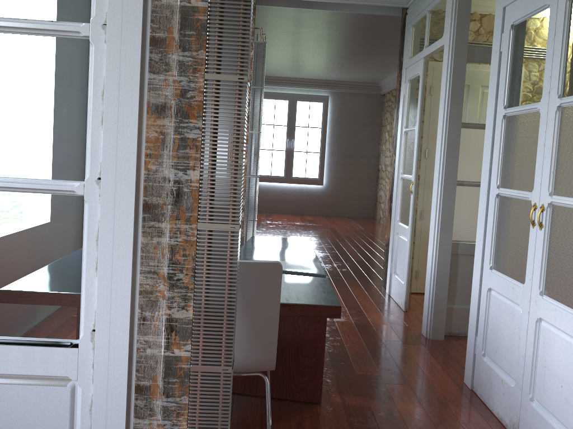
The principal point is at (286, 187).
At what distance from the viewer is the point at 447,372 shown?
3.10 m

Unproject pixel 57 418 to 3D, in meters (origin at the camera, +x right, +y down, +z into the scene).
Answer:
(-0.65, 0.66, 1.41)

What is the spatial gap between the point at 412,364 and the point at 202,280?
2.29m

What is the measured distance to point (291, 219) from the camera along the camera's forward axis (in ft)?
33.1

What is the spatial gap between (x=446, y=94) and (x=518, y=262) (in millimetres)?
1517

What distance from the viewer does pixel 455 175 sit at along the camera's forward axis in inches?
141

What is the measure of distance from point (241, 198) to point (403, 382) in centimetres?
208

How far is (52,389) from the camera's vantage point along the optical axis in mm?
1404

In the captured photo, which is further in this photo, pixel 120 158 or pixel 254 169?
pixel 254 169

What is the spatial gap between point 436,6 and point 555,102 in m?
2.05

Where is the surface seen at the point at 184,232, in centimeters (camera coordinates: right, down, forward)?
(-28, 12, 136)

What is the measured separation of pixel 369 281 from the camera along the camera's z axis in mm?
5303

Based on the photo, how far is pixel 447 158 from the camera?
3.58 metres

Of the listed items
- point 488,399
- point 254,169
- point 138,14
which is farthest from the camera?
point 254,169

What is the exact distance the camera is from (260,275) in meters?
1.73

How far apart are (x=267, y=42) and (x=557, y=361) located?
6.34m

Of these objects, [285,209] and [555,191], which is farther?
[285,209]

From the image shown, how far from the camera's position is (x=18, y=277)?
1385 millimetres

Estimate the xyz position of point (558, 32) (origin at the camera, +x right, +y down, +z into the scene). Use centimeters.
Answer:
(121, -69, 221)

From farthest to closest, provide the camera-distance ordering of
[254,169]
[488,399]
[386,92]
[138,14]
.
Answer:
[386,92] > [254,169] > [488,399] > [138,14]

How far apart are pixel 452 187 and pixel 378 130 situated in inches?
301

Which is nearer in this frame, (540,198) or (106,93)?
(106,93)

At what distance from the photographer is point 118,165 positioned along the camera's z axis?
1.35 meters
